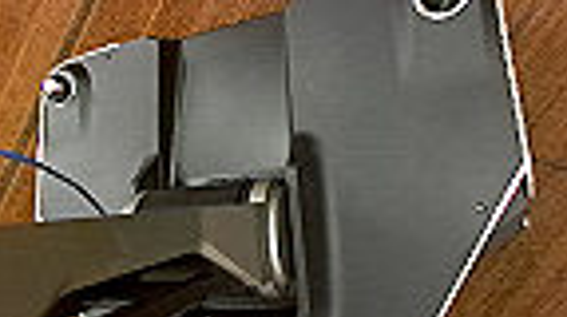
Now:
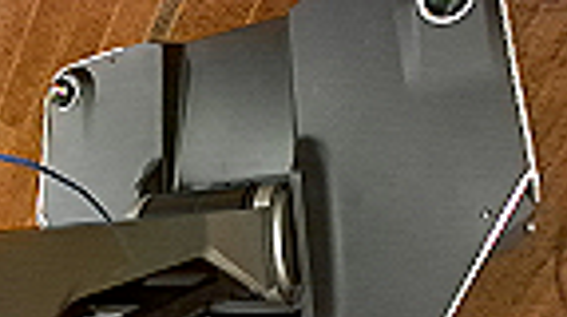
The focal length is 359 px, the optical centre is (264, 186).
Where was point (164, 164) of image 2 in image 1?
[160, 160]
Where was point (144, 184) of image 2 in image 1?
[140, 180]
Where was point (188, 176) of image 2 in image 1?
[184, 172]
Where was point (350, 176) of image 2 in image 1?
[346, 172]
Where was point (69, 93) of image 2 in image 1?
[65, 89]
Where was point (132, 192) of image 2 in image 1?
[128, 188]
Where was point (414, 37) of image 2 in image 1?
[410, 34]
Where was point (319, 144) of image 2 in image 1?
[315, 140]
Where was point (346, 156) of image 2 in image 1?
[342, 152]
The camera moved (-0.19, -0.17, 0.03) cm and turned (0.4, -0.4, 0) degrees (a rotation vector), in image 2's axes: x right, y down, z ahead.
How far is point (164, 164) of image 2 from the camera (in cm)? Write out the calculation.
In image 1: (160, 160)
Lens distortion: small
Without the rotation = (160, 160) rotated by (-0.4, 0.4, 0) degrees = (163, 163)
Shift in x = 163 - 164 = -1 px, too small to triangulate
Depth by eye ≈ 48.7 cm
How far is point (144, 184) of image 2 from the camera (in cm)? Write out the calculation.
In image 1: (140, 180)
Lens distortion: small
Without the rotation = (140, 180) rotated by (-0.4, 0.4, 0) degrees = (143, 183)
Shift in x = 143 - 144 = -1 px, too small to triangulate
Depth by eye ≈ 47.8 cm
